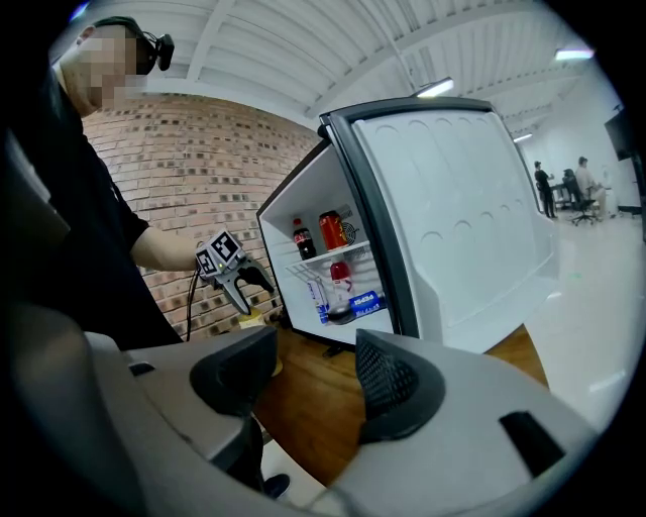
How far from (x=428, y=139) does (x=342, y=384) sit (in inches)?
18.89

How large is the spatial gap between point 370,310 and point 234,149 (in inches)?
46.88

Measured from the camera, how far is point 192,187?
614 millimetres

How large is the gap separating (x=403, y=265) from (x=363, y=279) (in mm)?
336

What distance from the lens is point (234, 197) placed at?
2.573ft

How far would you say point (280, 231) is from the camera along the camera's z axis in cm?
54.3

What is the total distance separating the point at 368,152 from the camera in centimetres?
18.6

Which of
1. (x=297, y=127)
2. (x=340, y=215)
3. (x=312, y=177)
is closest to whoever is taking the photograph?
(x=312, y=177)

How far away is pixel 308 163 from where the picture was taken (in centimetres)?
29.7

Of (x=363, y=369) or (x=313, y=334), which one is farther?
(x=313, y=334)

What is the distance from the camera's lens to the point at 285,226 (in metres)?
0.554

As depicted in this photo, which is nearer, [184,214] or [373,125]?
[373,125]

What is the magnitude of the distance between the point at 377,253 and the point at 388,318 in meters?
0.254

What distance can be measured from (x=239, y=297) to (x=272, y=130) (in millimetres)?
1413

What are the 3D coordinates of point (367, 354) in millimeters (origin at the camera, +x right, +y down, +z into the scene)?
(25, 55, 73)

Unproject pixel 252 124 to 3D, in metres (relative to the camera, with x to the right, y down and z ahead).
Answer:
(-0.561, -1.045, 0.928)

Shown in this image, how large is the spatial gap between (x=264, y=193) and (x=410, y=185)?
3.150ft

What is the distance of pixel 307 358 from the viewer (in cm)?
38.7

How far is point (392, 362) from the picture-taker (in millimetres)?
54

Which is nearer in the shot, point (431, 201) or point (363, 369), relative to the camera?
point (363, 369)

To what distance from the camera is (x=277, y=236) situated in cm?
53.4

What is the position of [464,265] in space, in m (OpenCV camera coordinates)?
(0.212, 0.014, 0.179)

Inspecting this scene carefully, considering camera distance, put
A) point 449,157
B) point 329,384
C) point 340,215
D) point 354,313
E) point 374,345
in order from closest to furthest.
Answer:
point 374,345 < point 449,157 < point 329,384 < point 354,313 < point 340,215
